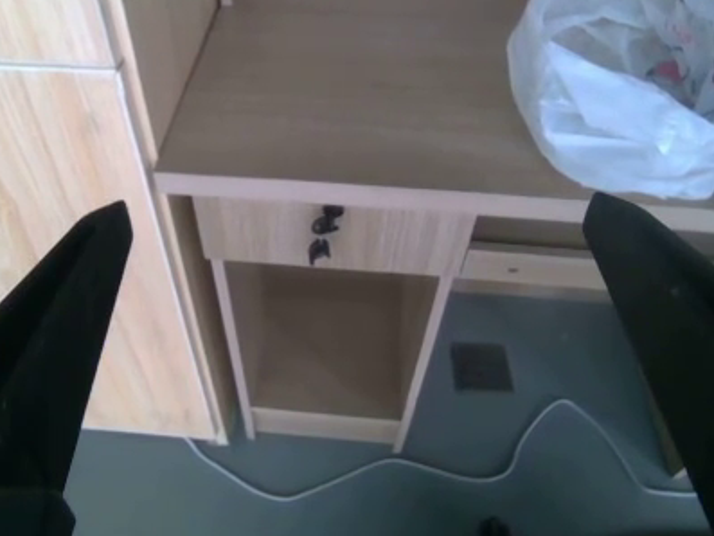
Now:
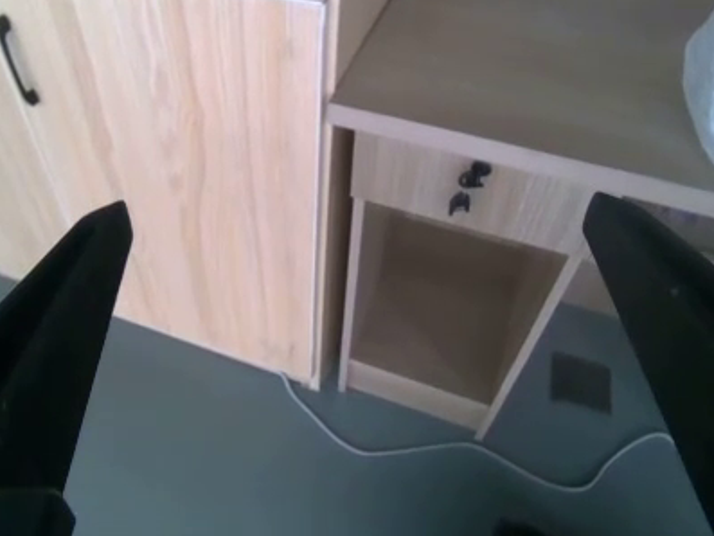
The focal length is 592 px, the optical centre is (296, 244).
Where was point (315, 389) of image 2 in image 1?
[224, 444]
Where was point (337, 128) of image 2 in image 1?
[171, 196]
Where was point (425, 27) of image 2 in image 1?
[248, 63]
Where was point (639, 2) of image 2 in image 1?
[457, 2]
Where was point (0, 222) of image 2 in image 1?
out of view
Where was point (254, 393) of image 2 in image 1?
[159, 464]
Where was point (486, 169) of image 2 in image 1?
[339, 212]
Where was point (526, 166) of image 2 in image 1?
[377, 203]
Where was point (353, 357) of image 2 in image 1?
[254, 405]
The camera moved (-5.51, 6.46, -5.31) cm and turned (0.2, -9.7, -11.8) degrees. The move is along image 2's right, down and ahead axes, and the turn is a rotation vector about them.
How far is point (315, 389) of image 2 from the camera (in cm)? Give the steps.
Match in image 1: (224, 444)
Lens distortion: small
Without the rotation = (224, 444) rotated by (-0.2, 9.7, 11.8) degrees = (285, 435)
Disparity in y = 435 - 389 = 46 px
Pixels from centre = 435 - 244 = 191 px
Depth = (focal length * move down - pixels from centre * move ahead) / disparity = (592 * 6.46 - 191 * (-5.31)) / 46 = (3824.32 - (-1014.21)) / 46 = 4838.53 / 46 = 105.2 cm
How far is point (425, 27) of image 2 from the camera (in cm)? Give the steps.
Match in image 1: (248, 63)
Lens distortion: small
Without the rotation = (248, 63) rotated by (-0.2, 9.7, 11.8) degrees = (386, 69)
Disparity in y = 69 - 27 = 42 px
Pixels from centre = 69 - 244 = -175 px
Depth = (focal length * move down - pixels from centre * move ahead) / disparity = (592 * 6.46 - (-175) * (-5.31)) / 42 = (3824.32 - 929.25) / 42 = 2895.07 / 42 = 68.9 cm
